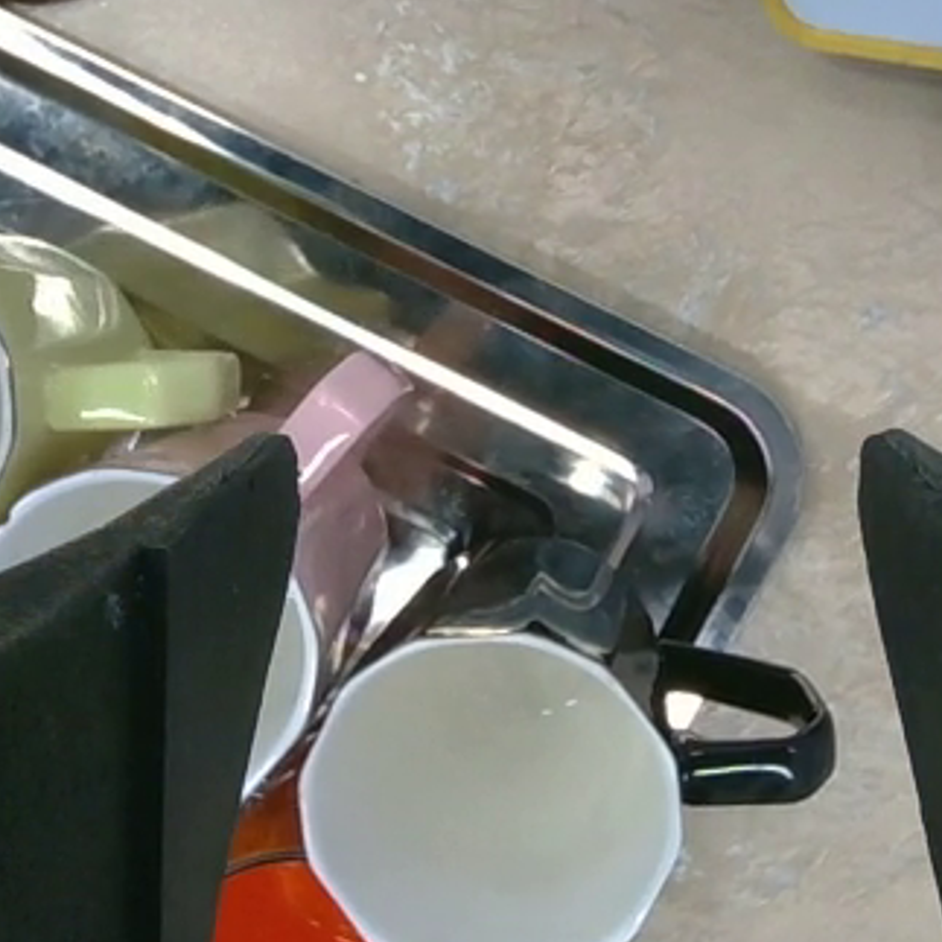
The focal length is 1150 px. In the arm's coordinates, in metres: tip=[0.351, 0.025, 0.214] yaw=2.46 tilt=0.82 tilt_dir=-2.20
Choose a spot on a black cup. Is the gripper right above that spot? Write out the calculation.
Black cup: pixel (494, 797)
Spot straight below the gripper: (624, 331)
Error right in the picture ≈ -0.027 m
Error up in the picture ≈ -0.100 m
Picture right, in the arm's axes = (cos(yaw), sin(yaw)) = (cos(2.46), sin(2.46)) = (-0.777, 0.630)
Picture up, in the arm's axes = (-sin(yaw), cos(yaw)) = (-0.630, -0.777)
Move = error right * picture right + error up * picture up = -0.027 * (-0.777, 0.630) + (-0.100) * (-0.630, -0.777) = (0.084, 0.061) m
Target = tip + move = (0.351, 0.025) + (0.084, 0.061) = (0.435, 0.086) m
Length of the move = sqrt(0.084^2 + 0.061^2) = 0.104 m
Lined up (within 0.02 m)? 0.104 >= 0.02, so no
